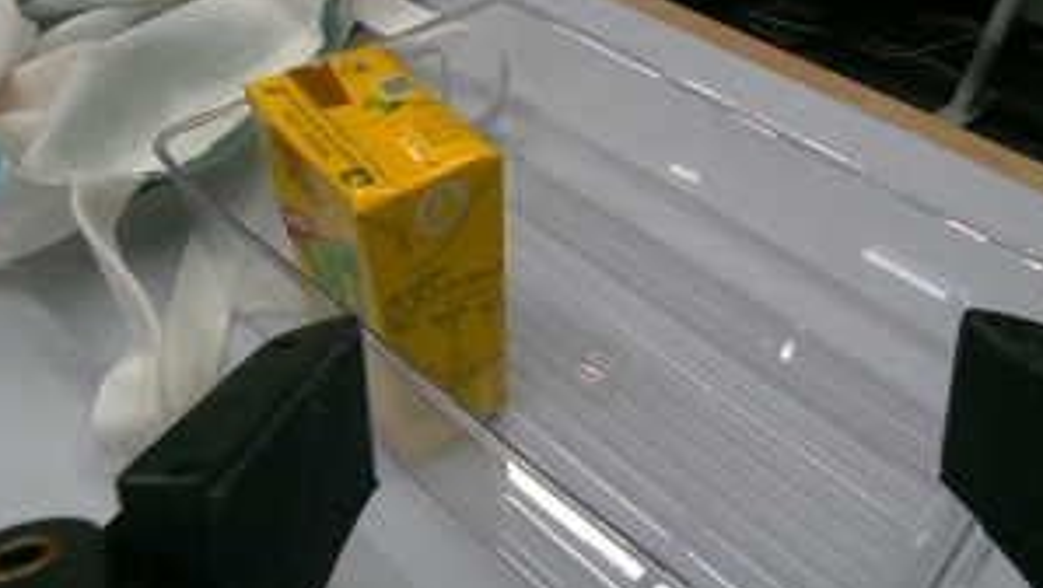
- What distance is the carton from the camera at in mm?
- ~185 mm
- Longest side of the carton — how long in mm?
- ~87 mm
- What depth does the camera see the tray at in mm?
- ~257 mm
